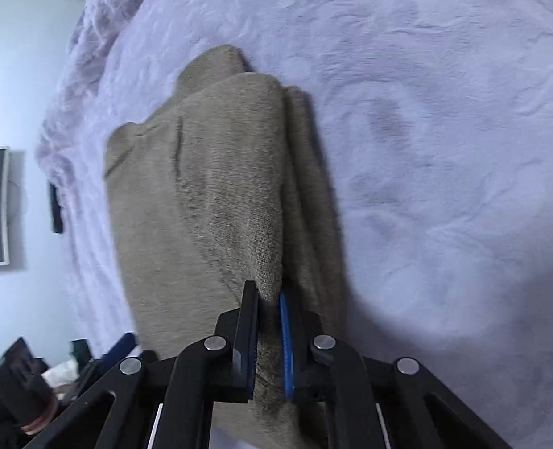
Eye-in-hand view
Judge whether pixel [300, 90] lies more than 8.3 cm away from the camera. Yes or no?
Yes.
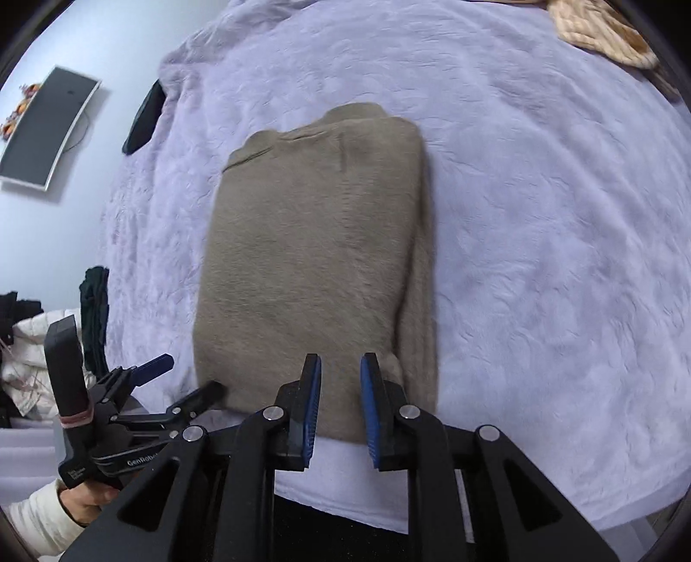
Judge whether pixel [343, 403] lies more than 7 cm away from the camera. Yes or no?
Yes.
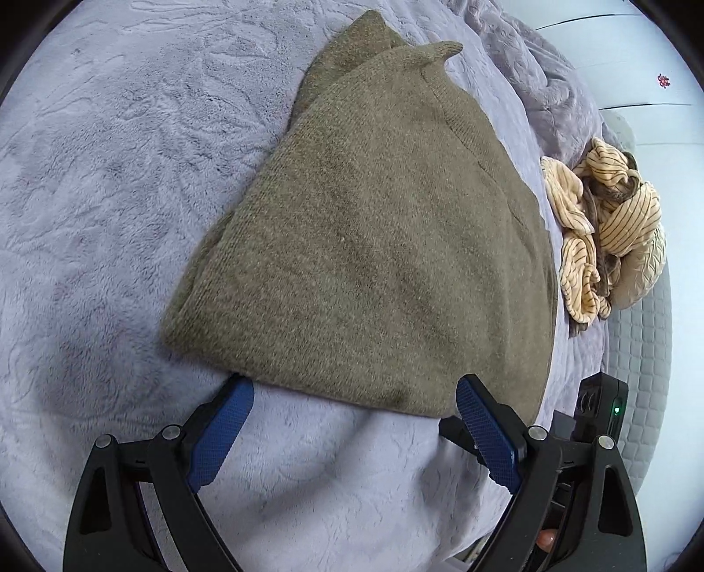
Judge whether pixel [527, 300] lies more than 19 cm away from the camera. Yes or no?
Yes.
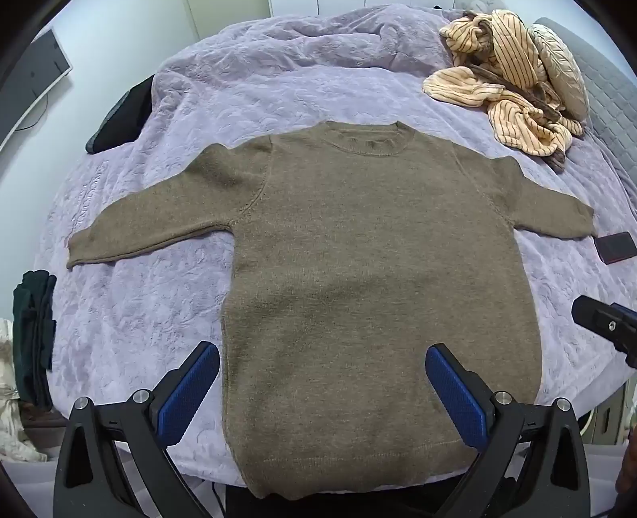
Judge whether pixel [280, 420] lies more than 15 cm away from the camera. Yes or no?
Yes.
